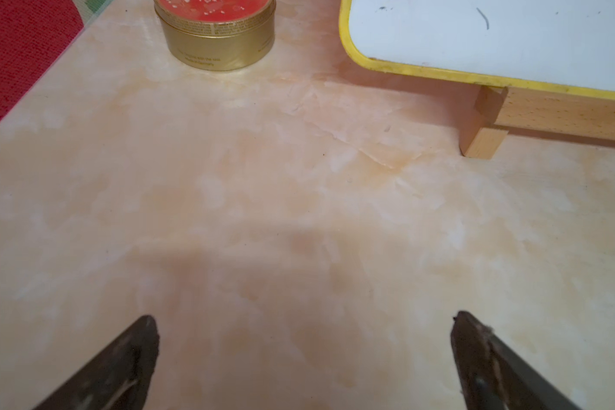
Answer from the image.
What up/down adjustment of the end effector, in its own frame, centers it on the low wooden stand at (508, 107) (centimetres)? It's 4.2 cm up.
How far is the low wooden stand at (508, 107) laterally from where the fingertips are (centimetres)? Just about 11.5 cm right.
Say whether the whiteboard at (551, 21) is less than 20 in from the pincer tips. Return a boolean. true
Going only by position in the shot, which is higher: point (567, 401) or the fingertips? The fingertips are higher in the shot.
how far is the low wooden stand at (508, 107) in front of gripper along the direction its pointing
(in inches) 3.7 in along the approach axis.
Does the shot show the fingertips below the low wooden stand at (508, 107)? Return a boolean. True.
